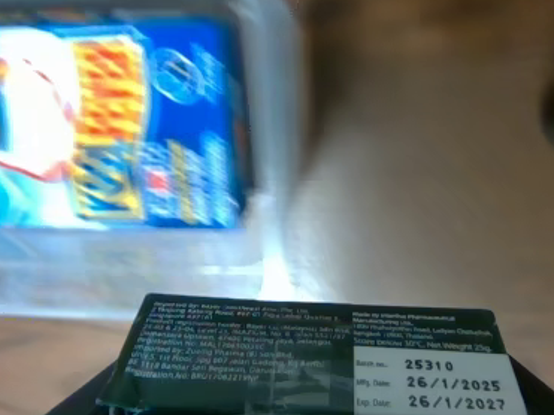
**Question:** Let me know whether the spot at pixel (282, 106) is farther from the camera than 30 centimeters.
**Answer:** No.

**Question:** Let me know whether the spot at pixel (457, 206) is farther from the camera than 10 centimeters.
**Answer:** Yes.

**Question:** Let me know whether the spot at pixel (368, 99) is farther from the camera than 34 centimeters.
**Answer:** No.

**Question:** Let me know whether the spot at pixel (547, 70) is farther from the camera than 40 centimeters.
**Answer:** No.

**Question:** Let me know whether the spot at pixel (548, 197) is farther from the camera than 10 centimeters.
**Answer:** Yes.

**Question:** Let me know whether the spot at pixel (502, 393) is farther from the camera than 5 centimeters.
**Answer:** Yes.

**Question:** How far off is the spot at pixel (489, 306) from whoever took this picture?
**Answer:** Roughly 27.0 centimeters.

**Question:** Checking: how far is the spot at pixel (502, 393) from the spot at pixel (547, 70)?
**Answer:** Roughly 20.0 centimeters.

